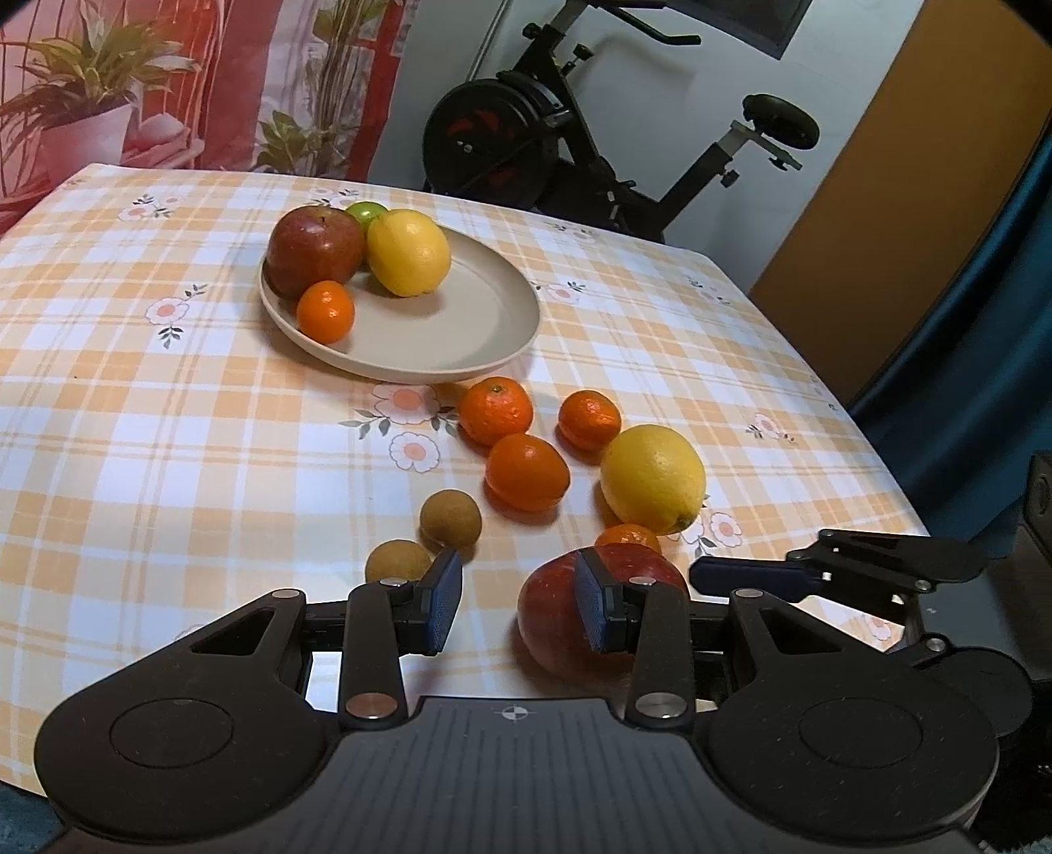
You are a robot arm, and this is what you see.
A hand sweeping in sideways from the right side of the frame would come level with which one first, the red apple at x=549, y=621 or the brown fruit at x=315, y=244?
The red apple.

Turned upside down by a half turn, would the image show the brown fruit at x=315, y=244 in its left half?
No.

Would a depth camera at this viewpoint give the yellow fruit at x=651, y=472 a greater depth reading than the red apple?
Yes.

In pixel coordinates with the origin at the top-left and y increasing downward, which has the smaller y value: the brown fruit at x=315, y=244 or the yellow fruit at x=651, y=472?
The brown fruit.

